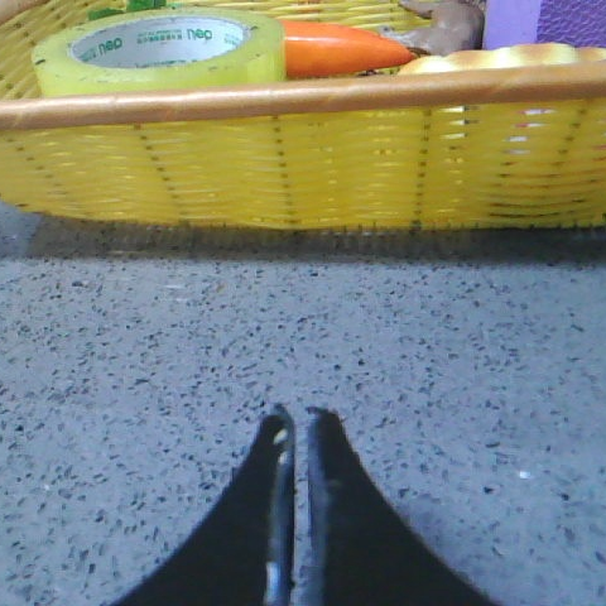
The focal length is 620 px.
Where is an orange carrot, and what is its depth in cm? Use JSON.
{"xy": [320, 49], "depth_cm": 34.2}
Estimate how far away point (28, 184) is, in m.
0.232
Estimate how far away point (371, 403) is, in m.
0.178
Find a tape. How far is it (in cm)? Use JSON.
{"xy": [179, 47], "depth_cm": 30.5}
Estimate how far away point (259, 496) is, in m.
0.085
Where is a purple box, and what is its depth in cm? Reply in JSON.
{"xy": [516, 22], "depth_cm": 31.0}
